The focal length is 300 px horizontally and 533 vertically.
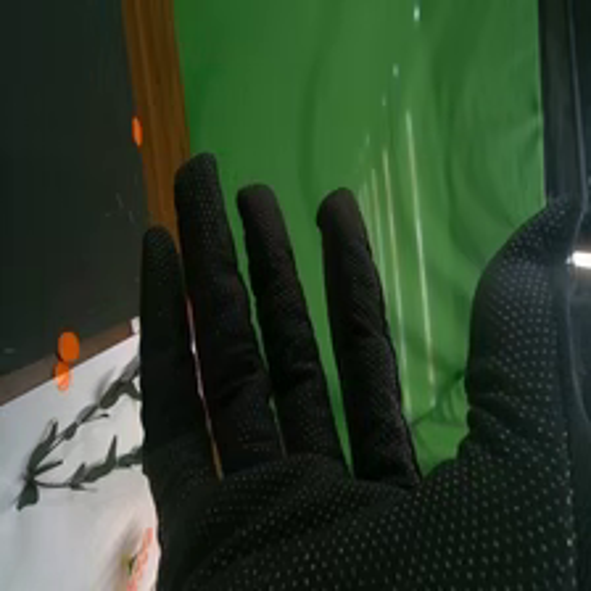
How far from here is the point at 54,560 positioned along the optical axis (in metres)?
0.204

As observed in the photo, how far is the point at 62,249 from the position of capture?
23.5 centimetres

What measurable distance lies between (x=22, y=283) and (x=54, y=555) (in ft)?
0.353

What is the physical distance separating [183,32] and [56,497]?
1.384 feet

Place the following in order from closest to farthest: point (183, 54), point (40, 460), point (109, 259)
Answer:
point (40, 460) → point (109, 259) → point (183, 54)

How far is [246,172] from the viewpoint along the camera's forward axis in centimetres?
53.9

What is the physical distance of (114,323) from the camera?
28.0 centimetres

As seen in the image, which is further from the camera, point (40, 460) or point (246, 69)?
point (246, 69)

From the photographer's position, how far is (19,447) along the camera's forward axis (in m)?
0.191

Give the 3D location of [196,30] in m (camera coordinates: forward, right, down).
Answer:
(0.489, -0.168, -0.245)

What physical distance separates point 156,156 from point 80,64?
111 mm

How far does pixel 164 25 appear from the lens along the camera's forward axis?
440 mm

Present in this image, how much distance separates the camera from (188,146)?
0.474m

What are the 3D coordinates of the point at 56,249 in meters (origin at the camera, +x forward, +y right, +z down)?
(0.230, -0.189, -0.019)

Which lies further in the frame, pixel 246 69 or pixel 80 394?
pixel 246 69

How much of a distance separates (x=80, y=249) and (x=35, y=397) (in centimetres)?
7.9

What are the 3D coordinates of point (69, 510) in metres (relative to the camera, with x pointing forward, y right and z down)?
(0.218, -0.169, 0.090)

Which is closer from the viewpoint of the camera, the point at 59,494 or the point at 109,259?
the point at 59,494

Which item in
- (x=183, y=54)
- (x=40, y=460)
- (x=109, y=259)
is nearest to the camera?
(x=40, y=460)

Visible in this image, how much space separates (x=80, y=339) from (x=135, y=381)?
0.065 meters

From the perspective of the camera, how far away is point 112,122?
0.307 meters

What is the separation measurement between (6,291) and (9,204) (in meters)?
0.035

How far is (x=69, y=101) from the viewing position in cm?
25.9
